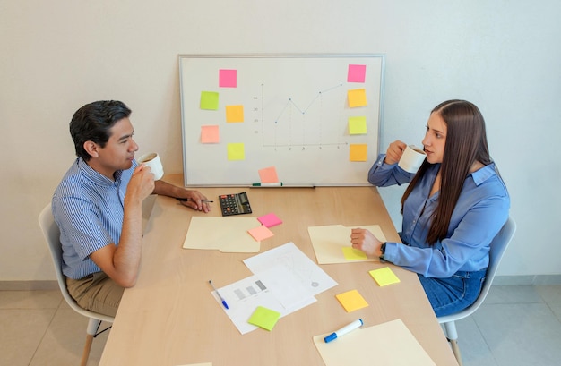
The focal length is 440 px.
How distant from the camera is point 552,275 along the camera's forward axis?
2.57 meters

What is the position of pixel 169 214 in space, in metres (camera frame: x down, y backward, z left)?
(0.13, -1.84, 0.47)

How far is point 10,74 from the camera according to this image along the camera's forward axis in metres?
2.01

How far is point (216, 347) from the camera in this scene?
1205 mm

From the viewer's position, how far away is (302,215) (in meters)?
1.85

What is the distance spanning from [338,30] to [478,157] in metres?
0.83

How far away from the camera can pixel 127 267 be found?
1.42 metres

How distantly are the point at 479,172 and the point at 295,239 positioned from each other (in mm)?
722

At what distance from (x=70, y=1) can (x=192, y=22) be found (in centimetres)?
52

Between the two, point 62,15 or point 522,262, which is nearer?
point 62,15

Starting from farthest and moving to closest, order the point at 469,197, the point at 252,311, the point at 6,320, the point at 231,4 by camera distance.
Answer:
the point at 6,320 > the point at 231,4 > the point at 469,197 > the point at 252,311

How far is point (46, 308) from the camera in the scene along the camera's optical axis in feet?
7.89

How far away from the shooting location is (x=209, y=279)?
1459 mm

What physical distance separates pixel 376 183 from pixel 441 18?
79 centimetres

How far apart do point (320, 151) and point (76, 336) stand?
5.11 ft

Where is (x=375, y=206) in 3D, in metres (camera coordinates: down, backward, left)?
(0.10, -1.92, -0.42)

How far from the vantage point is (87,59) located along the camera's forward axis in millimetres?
1989

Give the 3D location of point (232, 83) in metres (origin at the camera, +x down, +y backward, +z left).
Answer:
(-0.46, -2.01, 0.22)

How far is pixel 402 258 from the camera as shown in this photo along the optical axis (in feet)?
4.95

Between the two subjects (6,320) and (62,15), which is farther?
(6,320)

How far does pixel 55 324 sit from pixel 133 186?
1.23 meters

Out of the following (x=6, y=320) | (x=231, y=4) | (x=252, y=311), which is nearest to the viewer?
(x=252, y=311)
